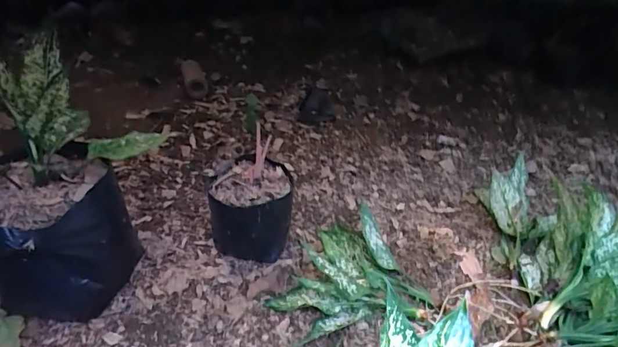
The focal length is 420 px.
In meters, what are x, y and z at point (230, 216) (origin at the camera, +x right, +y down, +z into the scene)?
(-0.107, 0.058, 0.566)

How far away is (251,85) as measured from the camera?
107.9cm

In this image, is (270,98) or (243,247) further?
(270,98)

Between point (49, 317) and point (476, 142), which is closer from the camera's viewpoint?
point (49, 317)

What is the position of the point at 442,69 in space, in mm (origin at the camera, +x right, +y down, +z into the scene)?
(387, -301, 1213)

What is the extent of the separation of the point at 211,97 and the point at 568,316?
826 mm

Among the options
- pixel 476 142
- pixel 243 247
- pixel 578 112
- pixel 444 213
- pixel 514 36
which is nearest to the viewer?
pixel 243 247

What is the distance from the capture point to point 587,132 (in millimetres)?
1047

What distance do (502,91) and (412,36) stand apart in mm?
322

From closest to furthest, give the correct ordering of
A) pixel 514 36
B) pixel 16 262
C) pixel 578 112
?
1. pixel 16 262
2. pixel 578 112
3. pixel 514 36

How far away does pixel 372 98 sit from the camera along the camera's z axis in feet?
3.494

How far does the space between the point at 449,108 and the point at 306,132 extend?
394 millimetres

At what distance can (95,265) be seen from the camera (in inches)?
18.61

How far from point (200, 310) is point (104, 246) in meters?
0.149

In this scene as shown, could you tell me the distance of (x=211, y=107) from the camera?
996 millimetres

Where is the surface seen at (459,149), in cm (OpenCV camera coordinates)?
(33.7, -5.3, 93.5)

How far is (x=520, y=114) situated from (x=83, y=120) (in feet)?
3.373

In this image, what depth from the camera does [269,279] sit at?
60.8cm

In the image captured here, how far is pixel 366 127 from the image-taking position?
0.974 m

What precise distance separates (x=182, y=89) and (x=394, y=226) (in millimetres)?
613

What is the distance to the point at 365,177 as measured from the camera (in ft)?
2.690

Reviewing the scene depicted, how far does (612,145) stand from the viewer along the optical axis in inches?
39.74

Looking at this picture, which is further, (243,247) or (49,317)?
(243,247)
